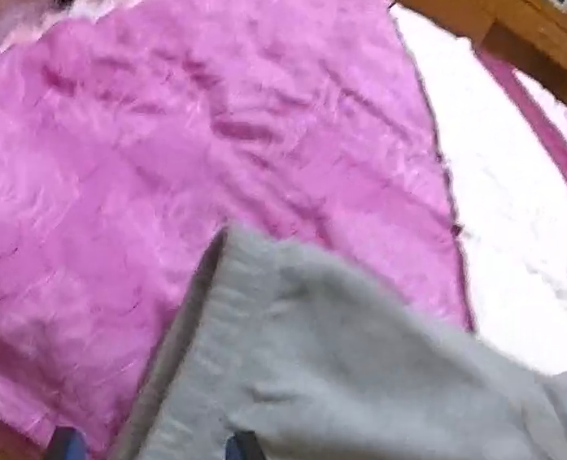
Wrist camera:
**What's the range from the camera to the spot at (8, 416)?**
16.4cm

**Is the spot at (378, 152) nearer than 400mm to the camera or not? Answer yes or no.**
no

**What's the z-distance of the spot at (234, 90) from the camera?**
42.3cm

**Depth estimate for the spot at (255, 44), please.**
57.5cm

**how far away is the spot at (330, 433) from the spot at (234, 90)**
32.2cm

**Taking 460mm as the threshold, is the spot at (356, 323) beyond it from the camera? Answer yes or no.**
no

